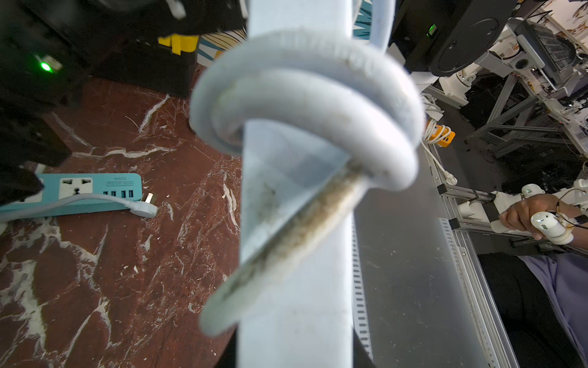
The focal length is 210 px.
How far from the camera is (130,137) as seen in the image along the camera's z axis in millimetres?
412

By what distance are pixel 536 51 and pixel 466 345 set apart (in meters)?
0.651

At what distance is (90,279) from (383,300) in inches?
21.60

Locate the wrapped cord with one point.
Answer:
(317,104)

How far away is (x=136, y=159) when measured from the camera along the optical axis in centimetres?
39.9

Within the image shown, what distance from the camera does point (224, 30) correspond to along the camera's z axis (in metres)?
0.156

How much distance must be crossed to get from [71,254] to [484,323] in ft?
3.030

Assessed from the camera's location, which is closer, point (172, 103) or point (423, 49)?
point (423, 49)

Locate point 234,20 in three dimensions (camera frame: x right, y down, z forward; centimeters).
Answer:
(-4.4, -11.3, 15.3)

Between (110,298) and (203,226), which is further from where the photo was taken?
(203,226)

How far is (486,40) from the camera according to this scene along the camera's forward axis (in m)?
0.206

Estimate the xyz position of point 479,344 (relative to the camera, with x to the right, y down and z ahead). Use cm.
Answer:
(47.0, 38.3, 52.0)

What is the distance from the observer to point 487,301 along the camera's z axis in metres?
0.599

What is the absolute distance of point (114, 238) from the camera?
33.5 cm

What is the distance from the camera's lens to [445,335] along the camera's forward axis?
494mm

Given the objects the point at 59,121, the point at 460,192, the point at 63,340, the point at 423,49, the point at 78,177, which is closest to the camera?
the point at 423,49

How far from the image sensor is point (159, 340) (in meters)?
0.305

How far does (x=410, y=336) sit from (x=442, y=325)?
0.368 feet
